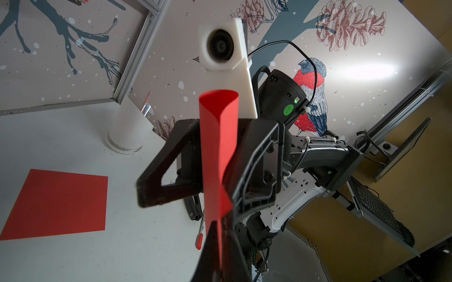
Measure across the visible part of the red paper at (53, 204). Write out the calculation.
Physical span ≈ 14.2 cm
Edges: (52, 235), (55, 171)
Span in pixels = sqrt((55 - 52)^2 + (235 - 171)^2) = 64 px
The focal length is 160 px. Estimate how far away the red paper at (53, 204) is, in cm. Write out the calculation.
Distance from the camera = focal length * physical span / span in pixels = 160 * 14.2 / 64 = 35.5 cm
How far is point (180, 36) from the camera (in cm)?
69.2
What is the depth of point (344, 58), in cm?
62.8
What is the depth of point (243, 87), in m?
0.135
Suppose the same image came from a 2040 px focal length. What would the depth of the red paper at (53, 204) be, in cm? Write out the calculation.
Distance from the camera = focal length * physical span / span in pixels = 2040 * 14.2 / 64 = 452.6 cm
